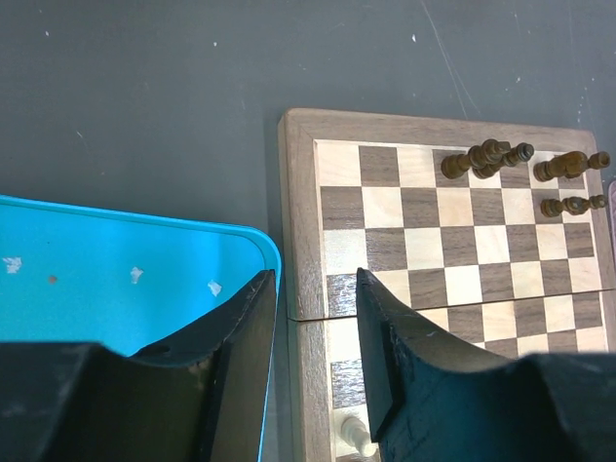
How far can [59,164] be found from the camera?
0.237 metres

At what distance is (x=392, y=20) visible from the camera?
32.0cm

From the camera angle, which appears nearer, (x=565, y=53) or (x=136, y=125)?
(x=136, y=125)

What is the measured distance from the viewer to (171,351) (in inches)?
2.82

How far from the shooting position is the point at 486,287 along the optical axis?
0.286 metres

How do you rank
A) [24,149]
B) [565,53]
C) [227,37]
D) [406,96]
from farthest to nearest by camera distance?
[565,53] > [406,96] > [227,37] > [24,149]

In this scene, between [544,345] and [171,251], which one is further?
[544,345]

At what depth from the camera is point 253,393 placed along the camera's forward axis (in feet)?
0.322

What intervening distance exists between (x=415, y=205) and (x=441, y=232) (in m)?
0.028

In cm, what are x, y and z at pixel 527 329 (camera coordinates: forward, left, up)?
(29.3, -17.2, -7.7)

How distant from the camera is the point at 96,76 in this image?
249mm

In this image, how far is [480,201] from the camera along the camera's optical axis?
0.964ft

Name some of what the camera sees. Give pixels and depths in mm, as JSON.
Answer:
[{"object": "blue tray", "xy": [102, 274], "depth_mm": 235}]

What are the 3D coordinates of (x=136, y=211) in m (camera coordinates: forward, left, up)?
(0.247, 0.111, 0.012)

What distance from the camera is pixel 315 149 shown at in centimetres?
25.9

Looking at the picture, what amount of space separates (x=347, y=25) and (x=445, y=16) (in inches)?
3.95

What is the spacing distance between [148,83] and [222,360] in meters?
0.244

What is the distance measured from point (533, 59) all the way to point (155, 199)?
14.46 inches
